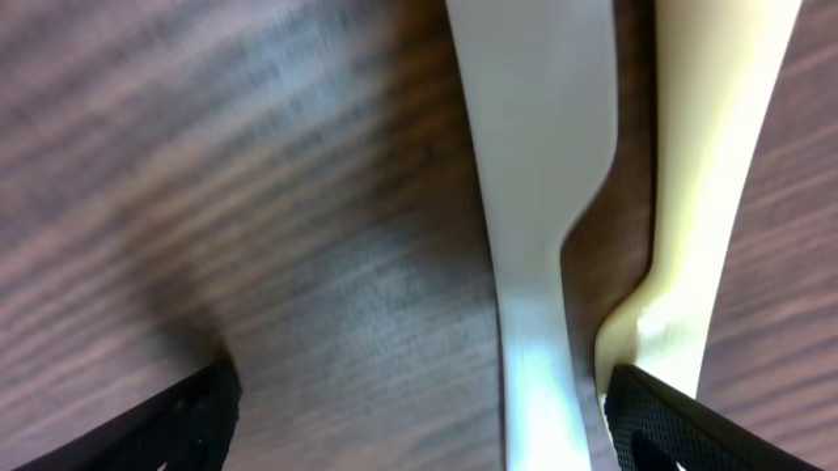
Please tell me how far I should go up or down in the gripper frame to center on the white plastic utensil @ (533, 43). In millimetres, please.
=> 71 mm up
Is the white plastic utensil @ (533, 43) further left than the gripper is? Reply YES or NO.
=> NO
